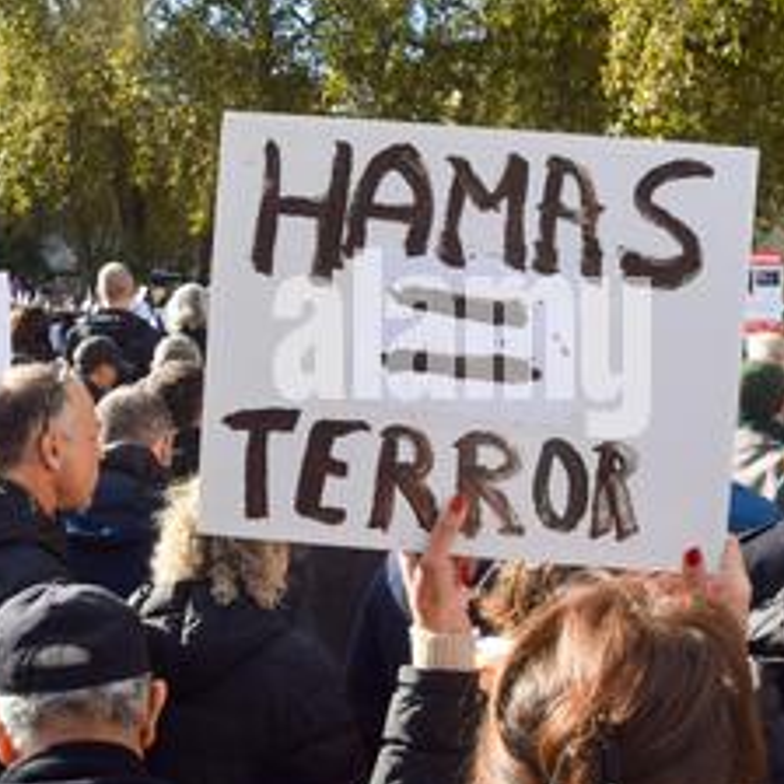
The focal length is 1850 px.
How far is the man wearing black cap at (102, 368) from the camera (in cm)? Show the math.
Endpoints: (82, 339), (115, 389)
Actual size ≈ 24.5 cm
Apparent size = √((115 − 82)² + (389 − 339)²) = 60 px
Distance = focal length × actual size ÷ apparent size = 1850 × 24.5 ÷ 60 = 755.4 cm
